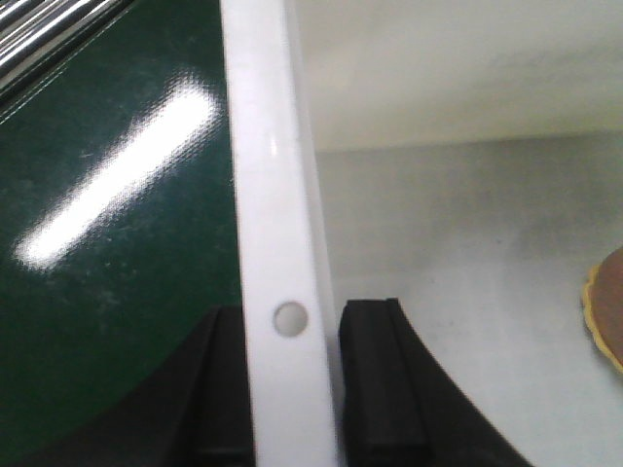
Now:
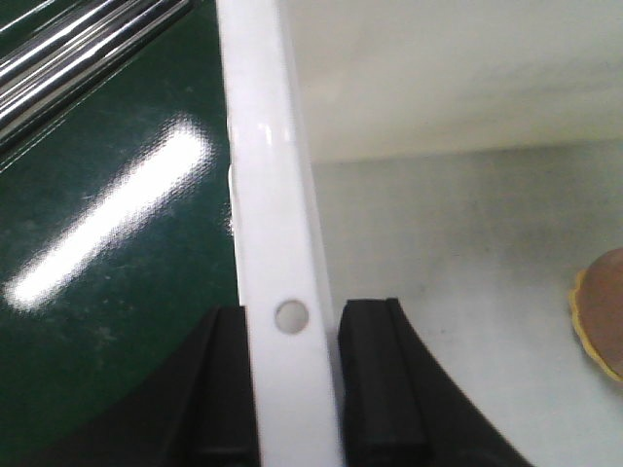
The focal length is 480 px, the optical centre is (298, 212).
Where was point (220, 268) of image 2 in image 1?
[226, 231]
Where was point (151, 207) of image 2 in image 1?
[153, 167]
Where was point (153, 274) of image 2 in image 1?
[156, 237]
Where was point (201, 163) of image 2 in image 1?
[206, 120]
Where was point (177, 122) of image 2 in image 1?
[179, 75]
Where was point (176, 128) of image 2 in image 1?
[178, 82]
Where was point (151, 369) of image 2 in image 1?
[155, 333]
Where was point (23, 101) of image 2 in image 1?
[17, 52]
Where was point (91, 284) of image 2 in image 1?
[92, 246]
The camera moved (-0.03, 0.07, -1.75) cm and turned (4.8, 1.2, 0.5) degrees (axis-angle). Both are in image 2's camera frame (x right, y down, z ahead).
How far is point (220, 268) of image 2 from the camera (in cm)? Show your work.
In image 1: (226, 231)
Lens distortion: small
With the camera's turn undone = (226, 231) rotated by (-4.8, -1.2, -0.5) degrees = (215, 272)
Parallax in x = 215 - 220 = -5 px, too small to triangulate
Depth ≈ 33.5 cm
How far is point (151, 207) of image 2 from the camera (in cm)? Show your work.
In image 1: (153, 167)
Lens distortion: small
With the camera's turn undone = (153, 167) rotated by (-4.8, -1.2, -0.5) degrees = (142, 208)
Parallax in x = 142 - 151 = -9 px, too small to triangulate
Depth ≈ 34.6 cm
